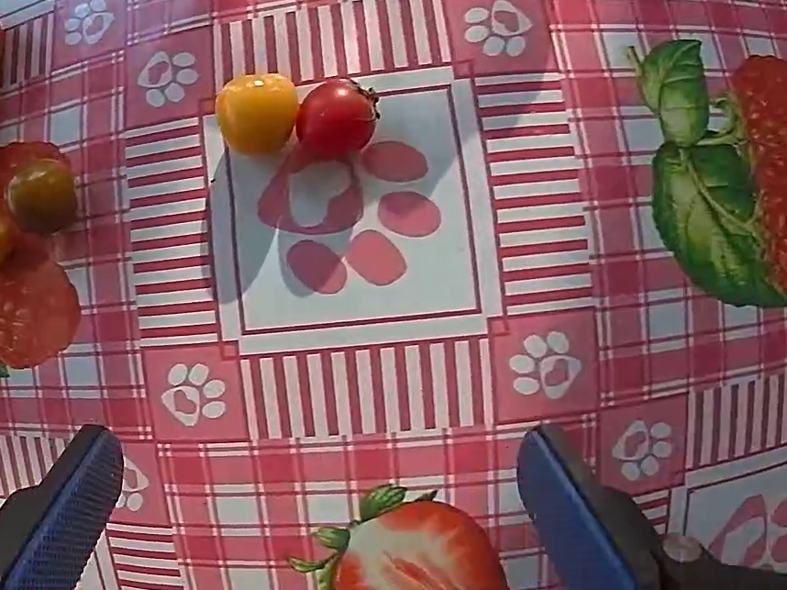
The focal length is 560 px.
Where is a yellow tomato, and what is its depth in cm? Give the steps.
Pixel: (257, 112)
Edges: (257, 74), (257, 155)
Size in pixels = 155 - 74 = 81 px
Physical size ≈ 2.1 cm
Depth = focal length * physical size / size in pixels = 560 * 2.1 / 81 = 14.5 cm
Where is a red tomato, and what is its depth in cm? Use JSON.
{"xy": [335, 116], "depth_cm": 13.6}
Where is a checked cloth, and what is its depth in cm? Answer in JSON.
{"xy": [360, 390], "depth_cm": 15.1}
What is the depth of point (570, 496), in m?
0.085
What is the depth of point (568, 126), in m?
0.141
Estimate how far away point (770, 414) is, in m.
0.130
